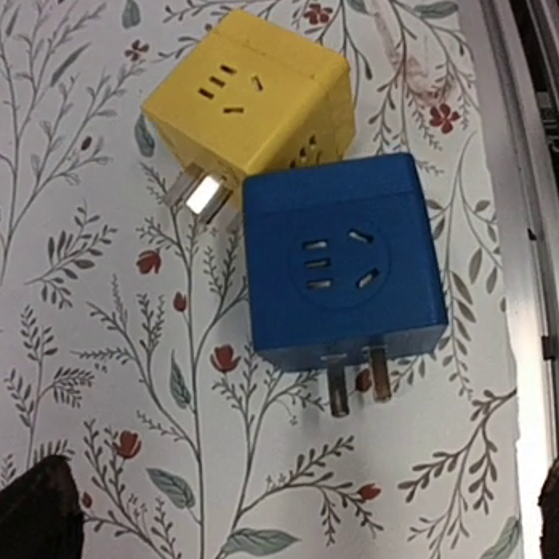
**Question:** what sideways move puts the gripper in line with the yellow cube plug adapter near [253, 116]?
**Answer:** left by 2.0 cm

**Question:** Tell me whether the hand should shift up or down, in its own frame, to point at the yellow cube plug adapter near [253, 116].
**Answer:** up

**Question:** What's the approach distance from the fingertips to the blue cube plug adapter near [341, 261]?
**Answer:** 8.1 cm

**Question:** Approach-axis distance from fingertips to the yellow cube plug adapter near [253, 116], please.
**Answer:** 12.4 cm

